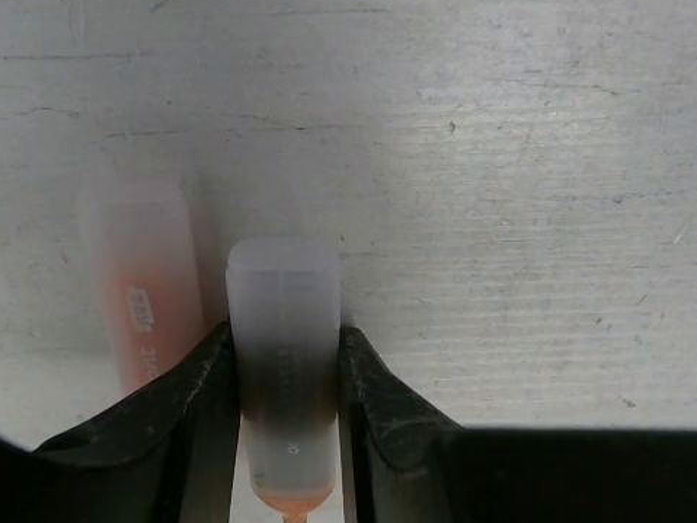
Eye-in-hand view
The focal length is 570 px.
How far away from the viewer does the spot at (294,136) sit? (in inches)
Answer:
4.8
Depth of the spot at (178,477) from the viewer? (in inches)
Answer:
2.9
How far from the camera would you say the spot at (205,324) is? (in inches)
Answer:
5.7
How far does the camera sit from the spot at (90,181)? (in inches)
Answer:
4.9
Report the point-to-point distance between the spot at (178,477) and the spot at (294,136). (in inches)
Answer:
2.9
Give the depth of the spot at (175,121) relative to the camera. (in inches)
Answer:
4.7
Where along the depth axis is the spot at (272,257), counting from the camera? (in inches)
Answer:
4.8
